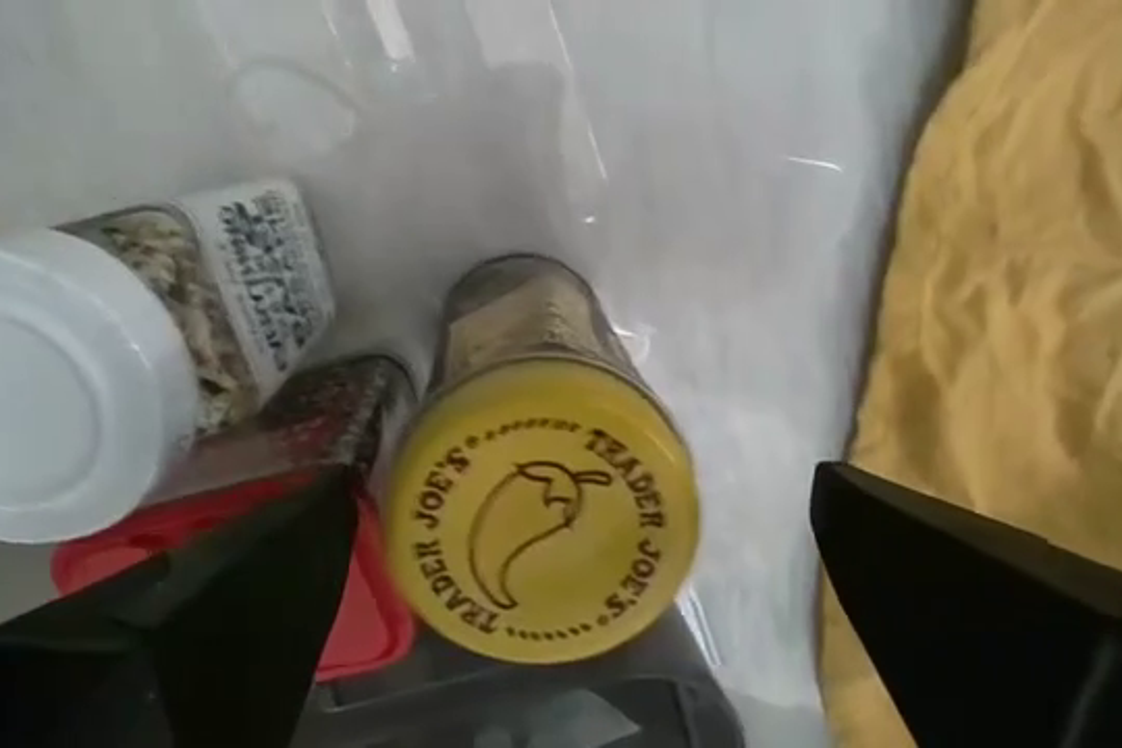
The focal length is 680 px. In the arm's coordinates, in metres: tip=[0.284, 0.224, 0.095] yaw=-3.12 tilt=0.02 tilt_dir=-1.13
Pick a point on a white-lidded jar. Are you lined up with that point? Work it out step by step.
White-lidded jar: pixel (19, 385)
Where the gripper would land: (593, 492)
Offset right in the picture: about -0.080 m
Offset up in the picture: about 0.023 m
Picture right, in the arm's axes = (cos(yaw), sin(yaw)) = (cos(-3.12), sin(-3.12)) = (-1.000, -0.022)
Picture up, in the arm's axes = (-sin(yaw), cos(yaw)) = (0.022, -1.000)
Move = offset right * picture right + offset up * picture up = -0.080 * (-1.000, -0.022) + 0.023 * (0.022, -1.000) = (0.081, -0.021) m
Target = tip + move = (0.284, 0.224) + (0.081, -0.021) = (0.365, 0.203) m
Length of the move = sqrt(0.081^2 + (-0.021)^2) = 0.084 m
Lined up (within 0.02 m)? 0.084 >= 0.02, so no
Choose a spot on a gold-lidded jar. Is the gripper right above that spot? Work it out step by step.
Gold-lidded jar: pixel (537, 518)
Where the gripper would land: (593, 492)
Offset right in the picture: about -0.009 m
Offset up in the picture: about 0.000 m
Picture right, in the arm's axes = (cos(yaw), sin(yaw)) = (cos(-3.12), sin(-3.12)) = (-1.000, -0.022)
Picture up, in the arm's axes = (-sin(yaw), cos(yaw)) = (0.022, -1.000)
Move = offset right * picture right + offset up * picture up = -0.009 * (-1.000, -0.022) + 0.000 * (0.022, -1.000) = (0.009, 0.000) m
Target = tip + move = (0.284, 0.224) + (0.009, 0.000) = (0.293, 0.224) m
Length of the move = sqrt(0.009^2 + 0.000^2) = 0.009 m
Lined up (within 0.02 m)? 0.009 < 0.02, so yes
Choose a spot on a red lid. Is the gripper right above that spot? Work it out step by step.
Red lid: pixel (366, 613)
Where the gripper would land: (593, 492)
Offset right in the picture: about -0.044 m
Offset up in the picture: about -0.039 m
Picture right, in the arm's axes = (cos(yaw), sin(yaw)) = (cos(-3.12), sin(-3.12)) = (-1.000, -0.022)
Picture up, in the arm's axes = (-sin(yaw), cos(yaw)) = (0.022, -1.000)
Move = offset right * picture right + offset up * picture up = -0.044 * (-1.000, -0.022) + (-0.039) * (0.022, -1.000) = (0.043, 0.040) m
Target = tip + move = (0.284, 0.224) + (0.043, 0.040) = (0.327, 0.264) m
Length of the move = sqrt(0.043^2 + 0.040^2) = 0.059 m
Lined up (within 0.02 m)? 0.059 >= 0.02, so no
